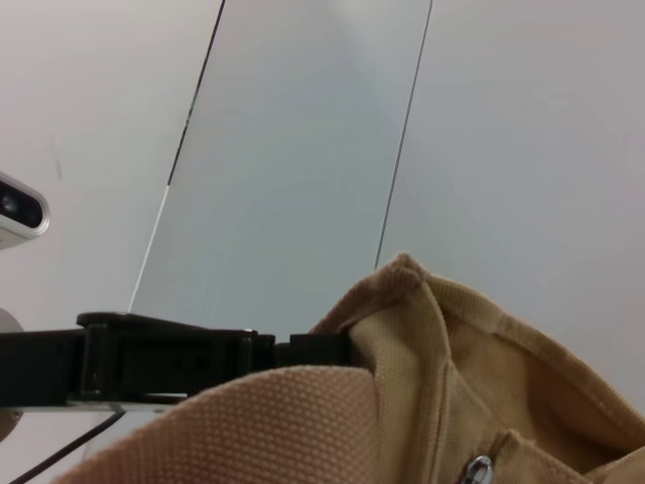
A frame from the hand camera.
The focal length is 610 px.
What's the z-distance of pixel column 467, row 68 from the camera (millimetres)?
711 mm
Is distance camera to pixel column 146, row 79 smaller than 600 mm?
No
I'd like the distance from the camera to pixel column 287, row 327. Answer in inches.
28.3 in
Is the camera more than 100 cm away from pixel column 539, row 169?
No
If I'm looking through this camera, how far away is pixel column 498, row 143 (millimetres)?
654 mm
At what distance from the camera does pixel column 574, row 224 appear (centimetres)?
58.0 cm
